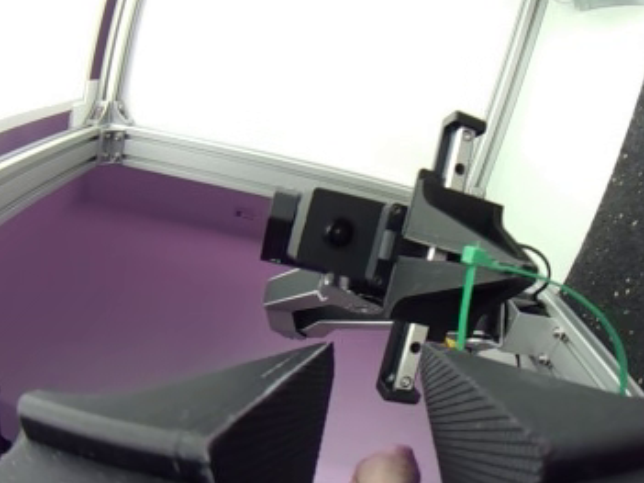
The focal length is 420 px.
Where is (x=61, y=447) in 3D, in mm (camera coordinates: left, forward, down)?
(34, 41, 25)

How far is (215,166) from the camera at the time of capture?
0.765m

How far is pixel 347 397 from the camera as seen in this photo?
5.701 feet

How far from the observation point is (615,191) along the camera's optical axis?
39.6 centimetres

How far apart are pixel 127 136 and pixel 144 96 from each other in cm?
8.6

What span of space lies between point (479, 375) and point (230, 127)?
77.5cm

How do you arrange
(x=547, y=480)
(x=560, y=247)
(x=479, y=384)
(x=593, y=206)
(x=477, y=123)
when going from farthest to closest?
(x=560, y=247) > (x=593, y=206) > (x=477, y=123) > (x=479, y=384) > (x=547, y=480)

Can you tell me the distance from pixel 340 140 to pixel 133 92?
0.432 meters

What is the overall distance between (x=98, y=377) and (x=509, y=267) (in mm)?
1740

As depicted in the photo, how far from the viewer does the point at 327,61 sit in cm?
72.4

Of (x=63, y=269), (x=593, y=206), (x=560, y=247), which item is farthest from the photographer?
(x=63, y=269)

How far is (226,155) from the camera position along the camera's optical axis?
2.485 feet

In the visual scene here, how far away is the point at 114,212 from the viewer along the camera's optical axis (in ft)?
9.116

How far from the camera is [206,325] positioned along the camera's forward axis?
2.004 metres

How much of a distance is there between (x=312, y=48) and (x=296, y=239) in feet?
1.956

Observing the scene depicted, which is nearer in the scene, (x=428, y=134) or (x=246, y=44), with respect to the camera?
(x=246, y=44)

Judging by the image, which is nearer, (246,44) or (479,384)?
(479,384)

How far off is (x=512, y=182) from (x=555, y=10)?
1.135 ft

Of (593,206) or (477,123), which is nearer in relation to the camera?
(477,123)

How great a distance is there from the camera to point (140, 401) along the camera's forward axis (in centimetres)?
4.8

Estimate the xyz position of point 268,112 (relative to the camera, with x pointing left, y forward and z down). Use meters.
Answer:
(0.105, 0.764, -0.242)

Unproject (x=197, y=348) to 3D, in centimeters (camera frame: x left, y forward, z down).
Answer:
(59.0, 184.2, 48.8)

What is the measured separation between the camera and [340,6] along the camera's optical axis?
2.235 ft
